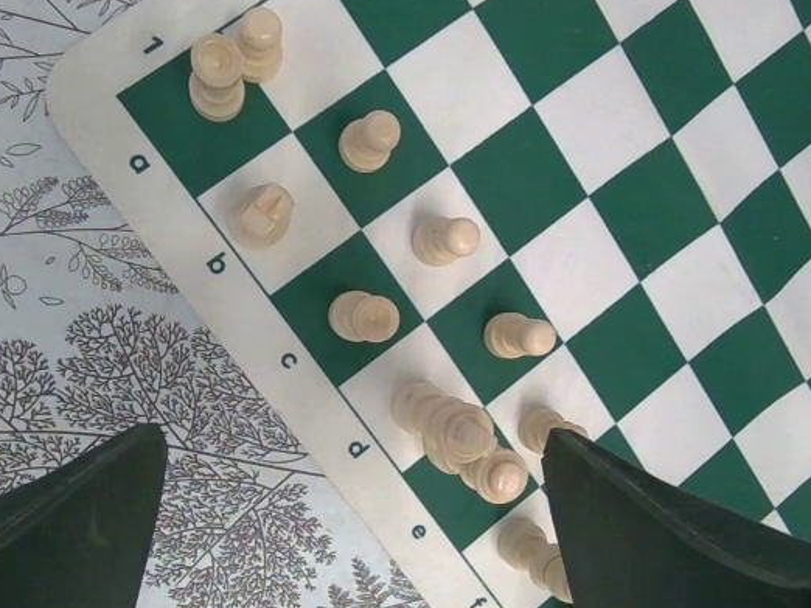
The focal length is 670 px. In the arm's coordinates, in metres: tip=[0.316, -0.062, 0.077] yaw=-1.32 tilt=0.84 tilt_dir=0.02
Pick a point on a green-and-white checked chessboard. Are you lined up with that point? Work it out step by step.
Green-and-white checked chessboard: at (699, 136)
Going straight down, the gripper lands at: (308, 402)
Error right in the picture ≈ 0.144 m
Error up in the picture ≈ 0.093 m
Picture right, in the arm's axes = (cos(yaw), sin(yaw)) = (cos(-1.32), sin(-1.32)) = (0.248, -0.969)
Picture up, in the arm's axes = (-sin(yaw), cos(yaw)) = (0.969, 0.248)
Move = error right · picture right + error up · picture up = 0.144 · (0.248, -0.969) + 0.093 · (0.969, 0.248) = (0.126, -0.116) m
Target = tip + move = (0.316, -0.062) + (0.126, -0.116) = (0.442, -0.178) m
Length of the move = √(0.126² + (-0.116)²) = 0.171 m
Lined up (within 0.02 m)? 0.171 ≥ 0.02, so no
